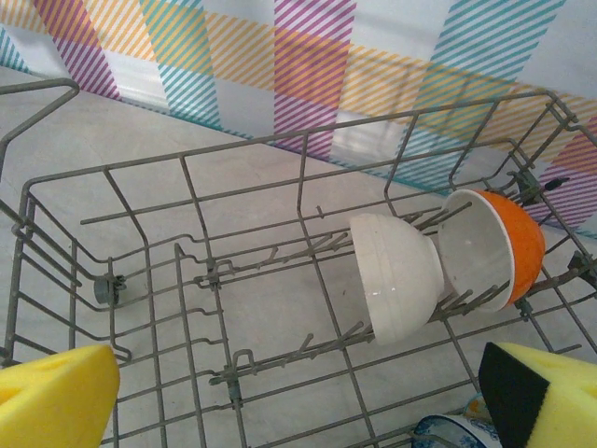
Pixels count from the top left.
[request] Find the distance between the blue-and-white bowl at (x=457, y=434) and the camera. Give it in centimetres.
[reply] 27.0 centimetres.
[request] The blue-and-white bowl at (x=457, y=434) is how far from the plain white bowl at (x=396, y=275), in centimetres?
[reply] 12.5 centimetres.
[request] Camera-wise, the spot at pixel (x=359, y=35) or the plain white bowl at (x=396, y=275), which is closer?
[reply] The plain white bowl at (x=396, y=275).
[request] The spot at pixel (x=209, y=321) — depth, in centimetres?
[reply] 39.6 centimetres.
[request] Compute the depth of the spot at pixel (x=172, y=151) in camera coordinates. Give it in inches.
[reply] 20.6 inches.
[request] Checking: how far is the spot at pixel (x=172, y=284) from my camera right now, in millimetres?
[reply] 417 millimetres.
